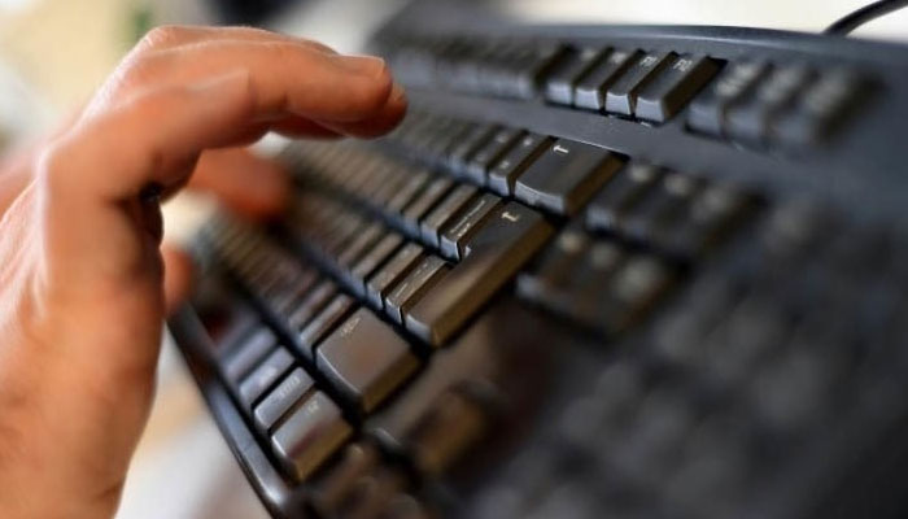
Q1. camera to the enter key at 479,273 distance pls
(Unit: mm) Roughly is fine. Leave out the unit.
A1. 311

